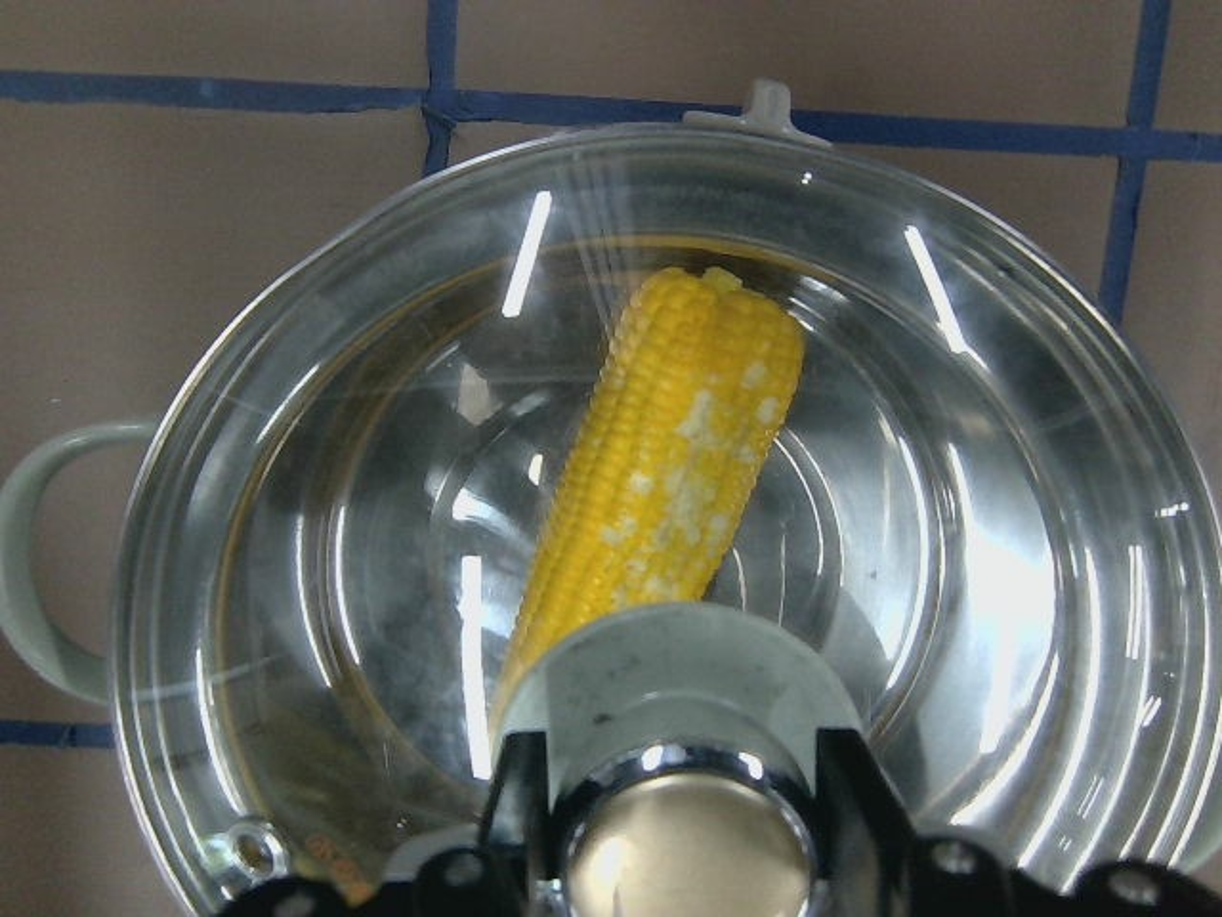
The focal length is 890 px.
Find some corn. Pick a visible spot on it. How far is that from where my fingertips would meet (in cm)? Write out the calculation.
Where the fingertips would meet: at (680, 778), depth ≈ 16.0 cm
Corn: at (694, 392), depth ≈ 22.7 cm
Ahead = object depth - fingertip depth = 22.7 - 16.0 = 6.7 cm
Right of the fingertips ≈ 0.8 cm
Down from the fingertips ≈ -7.5 cm
Straight-line distance = √(ahead² + right² + down²) = √(6.7² + 0.8² + (-7.5)²) = 10.1 cm
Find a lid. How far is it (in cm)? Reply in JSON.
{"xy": [978, 524], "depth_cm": 25.2}
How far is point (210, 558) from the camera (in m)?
0.201
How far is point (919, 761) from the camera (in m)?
0.263
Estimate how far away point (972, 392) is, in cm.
20.4
